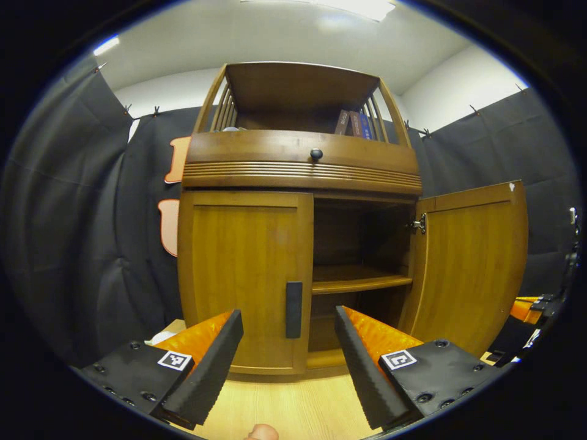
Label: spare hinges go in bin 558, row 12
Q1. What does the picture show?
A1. A wide-angle view past two gripper fingers shows a wooden cabinet with one door open, a few books on its upper shelf, and black curtains around it.

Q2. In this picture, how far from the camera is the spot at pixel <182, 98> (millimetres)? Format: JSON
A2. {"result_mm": 1106}

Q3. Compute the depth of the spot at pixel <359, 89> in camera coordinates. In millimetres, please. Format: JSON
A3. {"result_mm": 626}

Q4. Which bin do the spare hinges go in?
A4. The spare hinges go in bin 558.

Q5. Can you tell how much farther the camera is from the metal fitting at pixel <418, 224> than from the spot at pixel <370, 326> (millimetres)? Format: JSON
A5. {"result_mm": 292}

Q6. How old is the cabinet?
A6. The photo can't show how old the cabinet is.

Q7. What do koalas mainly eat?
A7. Eucalyptus leaves.

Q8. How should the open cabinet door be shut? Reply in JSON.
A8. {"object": "open cabinet door", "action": "push it gently along its hinge arc", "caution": "keep fingers and gripper clear of the hinge and door edge"}

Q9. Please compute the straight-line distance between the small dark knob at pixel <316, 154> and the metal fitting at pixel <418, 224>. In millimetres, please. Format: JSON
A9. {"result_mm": 301}

